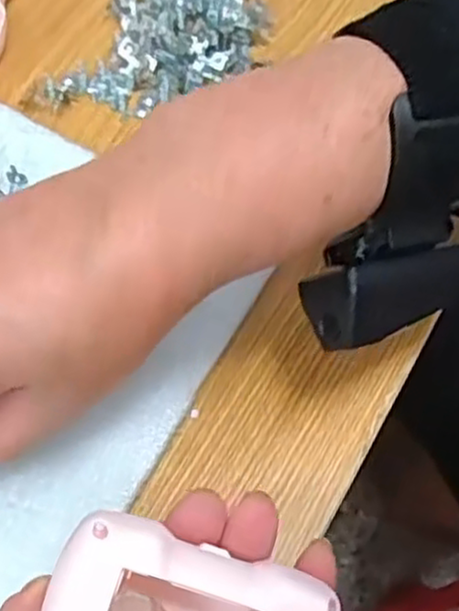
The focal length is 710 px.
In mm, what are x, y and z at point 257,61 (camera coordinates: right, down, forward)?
(12, -127, 431)

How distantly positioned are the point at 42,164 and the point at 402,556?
86.7 cm

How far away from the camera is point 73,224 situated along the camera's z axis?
0.752 ft

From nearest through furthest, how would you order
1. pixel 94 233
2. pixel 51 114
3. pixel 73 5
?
1. pixel 94 233
2. pixel 51 114
3. pixel 73 5

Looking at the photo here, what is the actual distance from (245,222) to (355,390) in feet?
0.375

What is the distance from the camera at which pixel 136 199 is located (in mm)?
230

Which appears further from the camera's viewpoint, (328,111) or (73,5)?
(73,5)

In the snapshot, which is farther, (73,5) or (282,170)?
(73,5)

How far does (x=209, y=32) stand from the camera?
0.426 m

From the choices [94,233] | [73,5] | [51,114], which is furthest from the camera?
[73,5]

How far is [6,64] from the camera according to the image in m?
0.419

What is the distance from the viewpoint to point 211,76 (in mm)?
411

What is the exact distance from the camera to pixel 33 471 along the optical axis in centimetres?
27.5

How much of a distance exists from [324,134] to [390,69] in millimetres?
28

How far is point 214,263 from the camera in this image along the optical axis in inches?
9.17

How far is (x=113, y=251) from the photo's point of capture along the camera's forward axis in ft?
0.736

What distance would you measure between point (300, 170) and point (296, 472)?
0.122 meters

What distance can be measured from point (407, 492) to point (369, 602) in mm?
188

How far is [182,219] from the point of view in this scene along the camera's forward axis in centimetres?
22.7

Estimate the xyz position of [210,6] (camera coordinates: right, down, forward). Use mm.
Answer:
(-14, -159, 441)

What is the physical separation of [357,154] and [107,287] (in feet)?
0.282

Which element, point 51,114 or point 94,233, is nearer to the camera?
point 94,233

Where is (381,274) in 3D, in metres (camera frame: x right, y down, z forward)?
(0.052, -0.008, 0.267)
